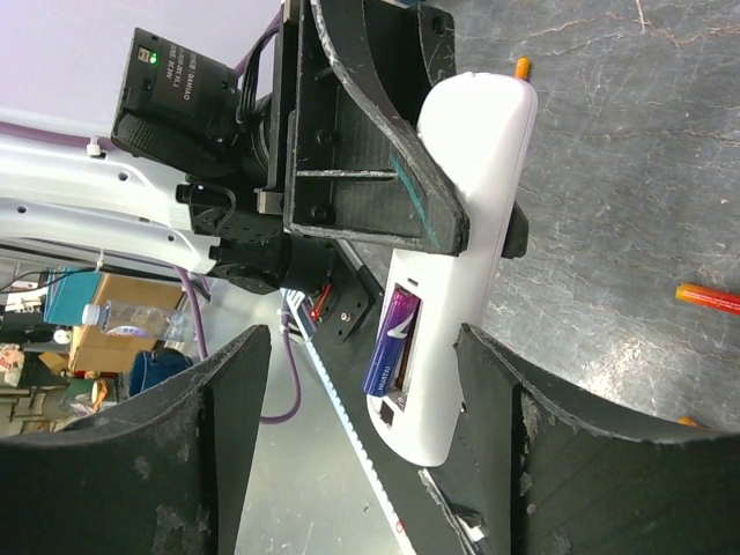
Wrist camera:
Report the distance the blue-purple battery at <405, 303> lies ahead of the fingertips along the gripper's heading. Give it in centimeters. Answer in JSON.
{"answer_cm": 1.7}

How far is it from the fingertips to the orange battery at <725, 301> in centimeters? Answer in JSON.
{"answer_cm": 21.6}

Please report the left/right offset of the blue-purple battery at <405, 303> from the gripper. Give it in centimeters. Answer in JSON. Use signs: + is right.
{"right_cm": 1.6}

